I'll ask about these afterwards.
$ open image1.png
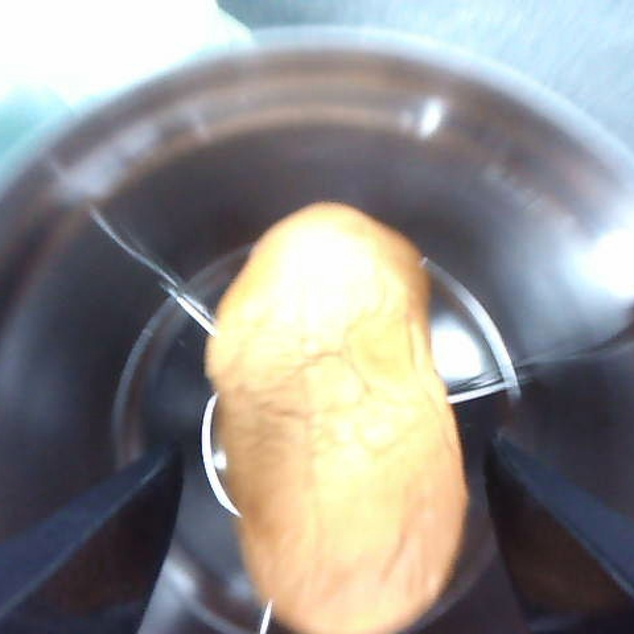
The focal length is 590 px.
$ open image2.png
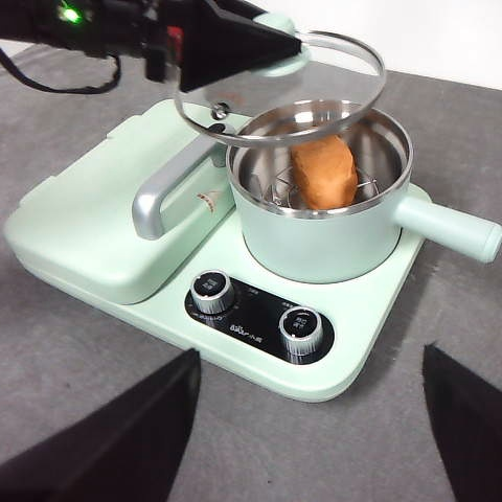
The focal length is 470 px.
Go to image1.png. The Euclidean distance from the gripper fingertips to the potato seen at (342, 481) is 0.6 inches.
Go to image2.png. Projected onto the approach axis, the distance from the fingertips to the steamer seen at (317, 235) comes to 9.4 inches.
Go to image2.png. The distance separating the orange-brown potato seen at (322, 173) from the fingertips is 11.0 inches.
